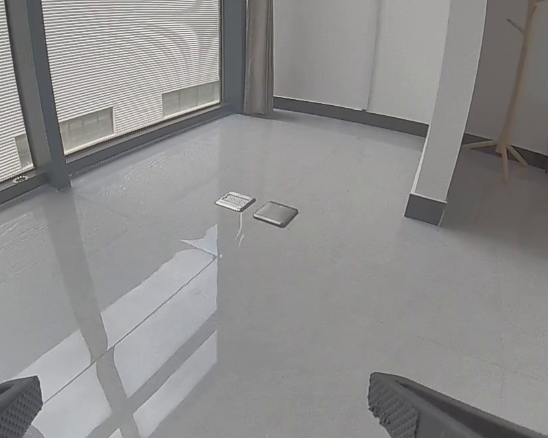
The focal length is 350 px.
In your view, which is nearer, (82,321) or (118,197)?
(82,321)

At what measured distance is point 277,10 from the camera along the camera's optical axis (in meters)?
2.268

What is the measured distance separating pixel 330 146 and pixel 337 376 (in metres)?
1.455

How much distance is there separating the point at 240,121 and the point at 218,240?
1.395 m

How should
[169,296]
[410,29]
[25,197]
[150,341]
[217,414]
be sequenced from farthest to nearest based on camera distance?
[410,29] > [25,197] > [169,296] > [150,341] > [217,414]

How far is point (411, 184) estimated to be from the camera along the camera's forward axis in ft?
5.177

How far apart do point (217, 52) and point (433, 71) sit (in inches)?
56.64

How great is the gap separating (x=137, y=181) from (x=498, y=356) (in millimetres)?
1374

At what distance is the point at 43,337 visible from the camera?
2.156 feet

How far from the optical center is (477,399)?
65.7 cm

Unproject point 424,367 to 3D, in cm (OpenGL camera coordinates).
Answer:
(34.2, -32.3, -72.8)

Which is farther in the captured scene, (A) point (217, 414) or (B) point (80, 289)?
(B) point (80, 289)

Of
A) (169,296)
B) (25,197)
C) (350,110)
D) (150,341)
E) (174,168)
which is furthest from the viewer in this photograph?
(350,110)

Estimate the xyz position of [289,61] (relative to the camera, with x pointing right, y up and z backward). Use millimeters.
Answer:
(139, 1143, -2433)

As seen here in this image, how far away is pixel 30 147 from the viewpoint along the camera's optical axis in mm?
1231

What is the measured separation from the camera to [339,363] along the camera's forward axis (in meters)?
0.722

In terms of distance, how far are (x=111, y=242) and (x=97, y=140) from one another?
2.702ft

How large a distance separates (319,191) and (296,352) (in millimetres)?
802

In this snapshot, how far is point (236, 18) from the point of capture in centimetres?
212.3

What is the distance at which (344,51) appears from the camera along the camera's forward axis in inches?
88.94

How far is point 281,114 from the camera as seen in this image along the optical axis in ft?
8.222

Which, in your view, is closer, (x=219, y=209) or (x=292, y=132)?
(x=219, y=209)

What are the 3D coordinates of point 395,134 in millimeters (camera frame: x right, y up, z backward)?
(818, 551, -2268)
